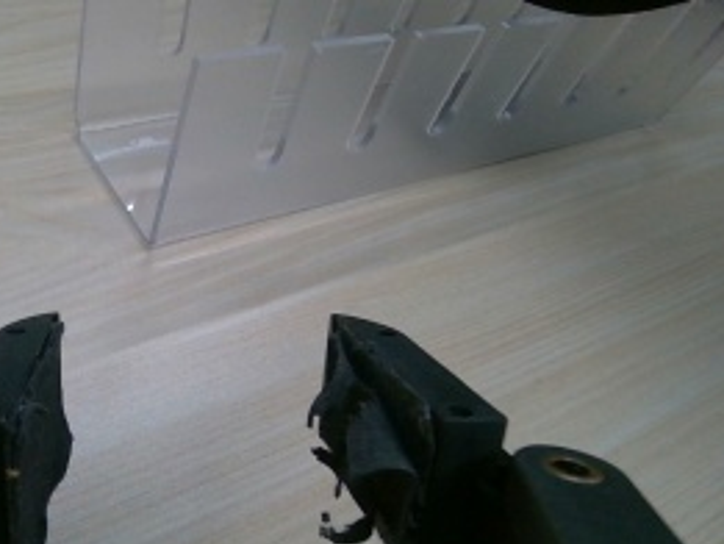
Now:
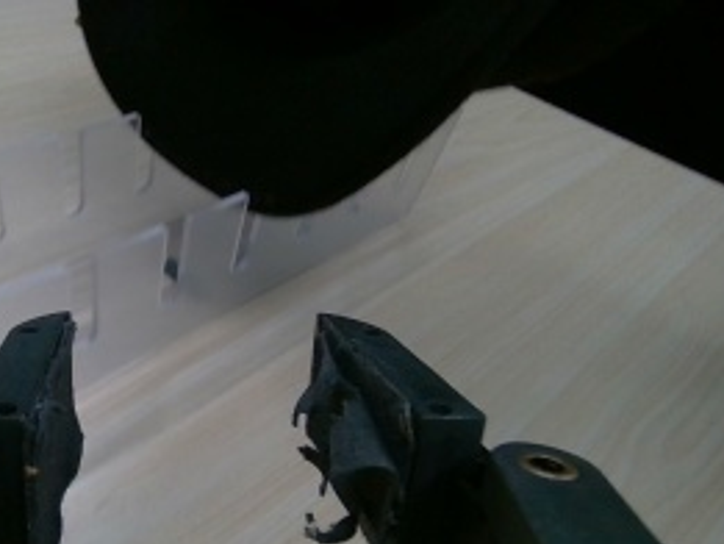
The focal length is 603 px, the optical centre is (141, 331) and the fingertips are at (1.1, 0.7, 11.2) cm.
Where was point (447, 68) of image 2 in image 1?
out of view
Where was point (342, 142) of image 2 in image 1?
out of view
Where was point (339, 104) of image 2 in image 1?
out of view
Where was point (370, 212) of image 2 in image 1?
[633, 99]
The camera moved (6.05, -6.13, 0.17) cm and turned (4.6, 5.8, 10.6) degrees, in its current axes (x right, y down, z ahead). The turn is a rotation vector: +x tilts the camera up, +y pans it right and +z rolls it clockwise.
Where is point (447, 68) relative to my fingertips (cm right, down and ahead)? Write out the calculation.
Same point in image 1: out of view, so can't triangulate
Estimated depth ≈ 16.1 cm
Right of the camera ≈ 8.3 cm
Down from the camera ≈ -7.1 cm
Offset = (right, down, depth) - fingertips = (8.3, -7.1, 16.1) - (1.1, 0.7, 11.2) = (7.2, -7.8, 4.9) cm
Is that point where the fingertips would close? no
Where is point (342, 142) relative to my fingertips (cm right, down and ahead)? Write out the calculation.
Same point in image 1: out of view, so can't triangulate
Estimated depth ≈ 18.8 cm
Right of the camera = (x - centre x) * depth / focal length = (342 - 141) * 18.8 / 603 = 6.3 cm
Down from the camera = (y - centre y) * depth / focal length = (142 - 331) * 18.8 / 603 = -5.9 cm
Offset = (right, down, depth) - fingertips = (6.3, -5.9, 18.8) - (1.1, 0.7, 11.2) = (5.2, -6.6, 7.6) cm
Is that point where the fingertips would close? no
